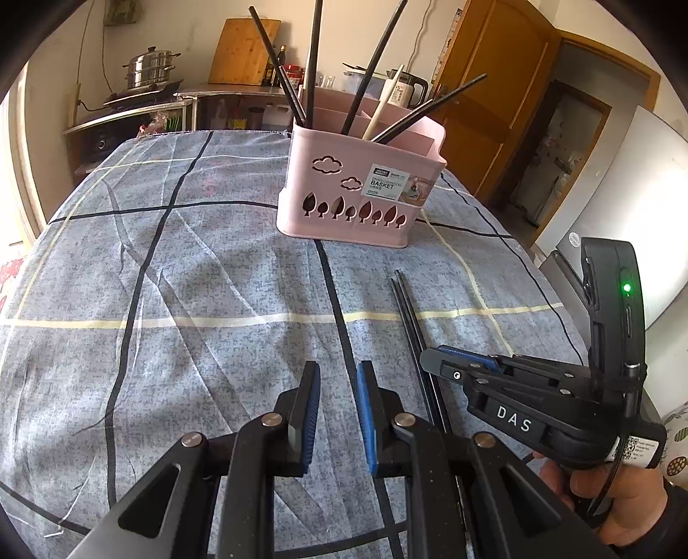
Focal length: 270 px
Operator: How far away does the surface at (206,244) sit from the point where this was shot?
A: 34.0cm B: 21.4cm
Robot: B
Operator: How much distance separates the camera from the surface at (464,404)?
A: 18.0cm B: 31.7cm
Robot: A
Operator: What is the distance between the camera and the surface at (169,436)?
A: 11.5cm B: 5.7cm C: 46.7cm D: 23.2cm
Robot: A
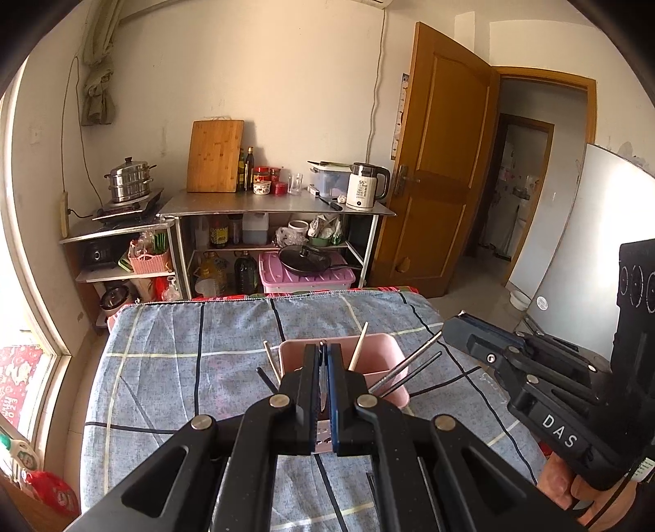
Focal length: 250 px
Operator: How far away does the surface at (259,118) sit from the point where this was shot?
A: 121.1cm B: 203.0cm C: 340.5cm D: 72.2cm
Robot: A
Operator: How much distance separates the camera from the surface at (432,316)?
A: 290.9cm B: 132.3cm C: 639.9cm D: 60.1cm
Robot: D
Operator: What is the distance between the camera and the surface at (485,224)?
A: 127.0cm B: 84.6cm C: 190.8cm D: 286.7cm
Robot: D
